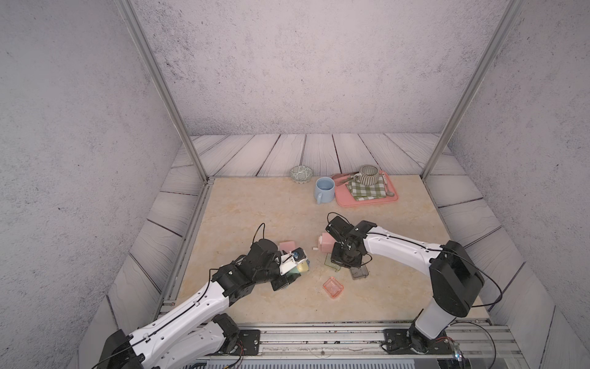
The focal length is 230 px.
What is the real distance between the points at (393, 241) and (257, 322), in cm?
54.4
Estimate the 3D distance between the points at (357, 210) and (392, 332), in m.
0.508
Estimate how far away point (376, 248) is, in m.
0.586
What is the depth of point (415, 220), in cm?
105.7
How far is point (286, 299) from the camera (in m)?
0.839
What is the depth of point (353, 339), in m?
0.758
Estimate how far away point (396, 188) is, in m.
1.182
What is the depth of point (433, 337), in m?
0.613
